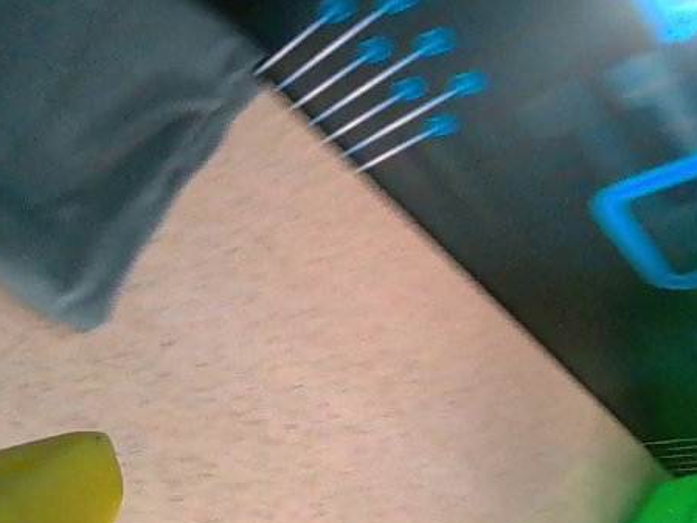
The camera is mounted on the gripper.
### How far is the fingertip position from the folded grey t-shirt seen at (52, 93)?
29.2 centimetres

